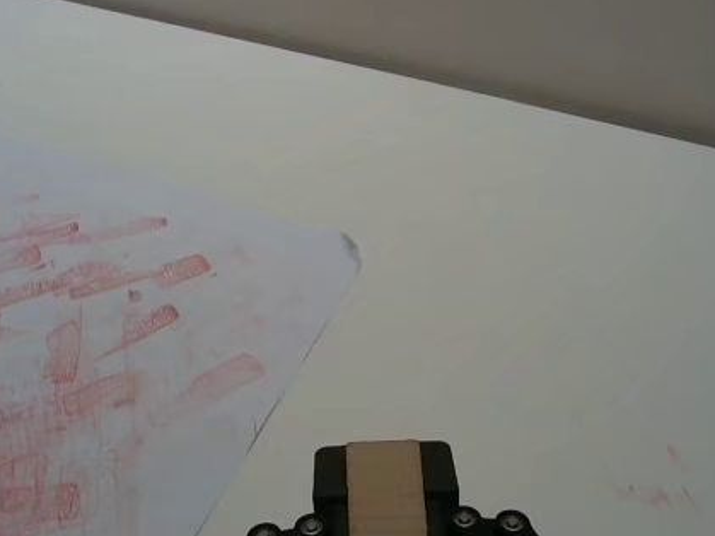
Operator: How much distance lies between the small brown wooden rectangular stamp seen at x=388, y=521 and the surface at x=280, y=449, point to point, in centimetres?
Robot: ~9.5 centimetres.
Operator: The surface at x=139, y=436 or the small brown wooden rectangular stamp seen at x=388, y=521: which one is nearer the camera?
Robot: The small brown wooden rectangular stamp seen at x=388, y=521.
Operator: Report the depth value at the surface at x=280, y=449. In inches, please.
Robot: ~9.0 inches.
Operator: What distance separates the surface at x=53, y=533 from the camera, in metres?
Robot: ~0.212 metres.
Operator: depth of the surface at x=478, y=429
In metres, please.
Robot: ~0.232 metres.
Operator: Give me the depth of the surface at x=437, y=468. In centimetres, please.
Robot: ~14.8 centimetres.
